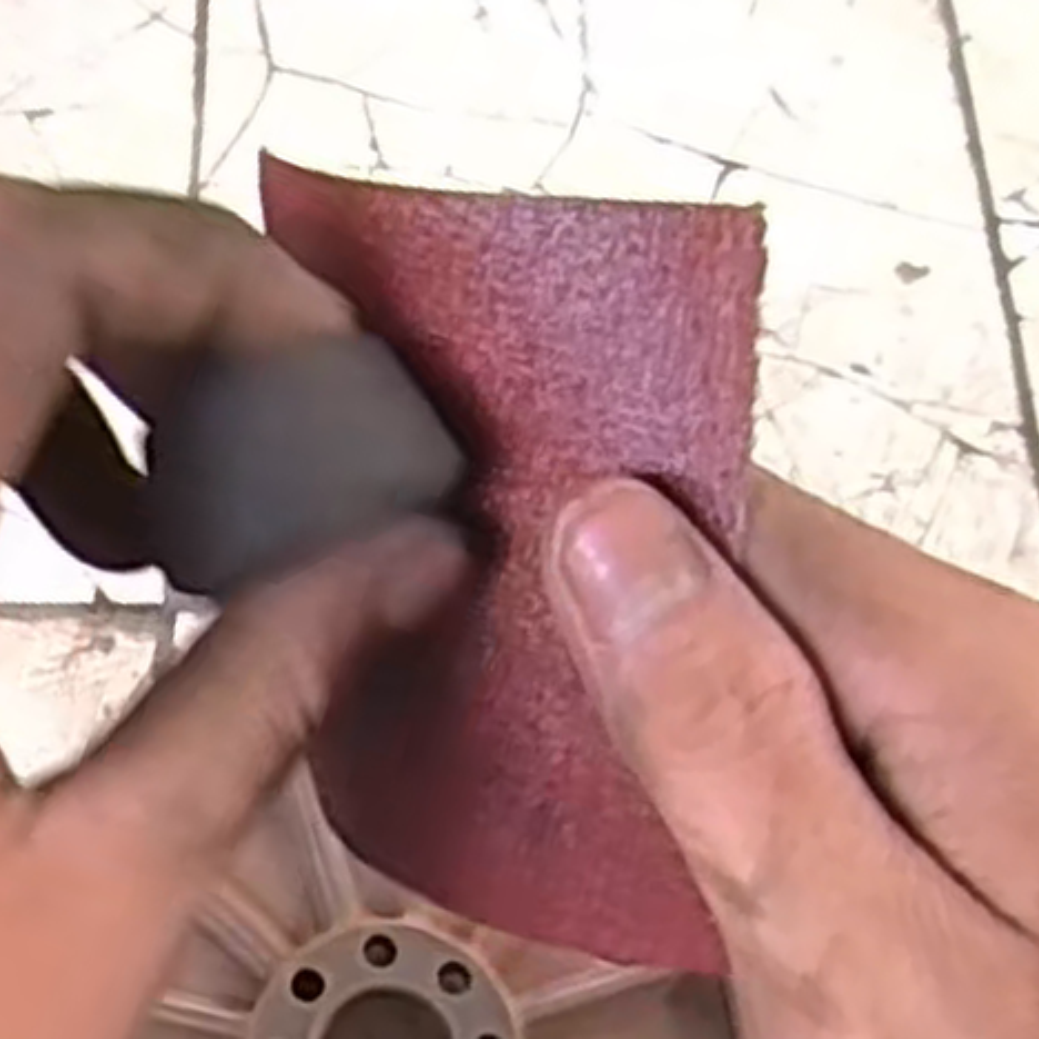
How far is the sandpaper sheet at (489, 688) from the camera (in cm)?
20.0
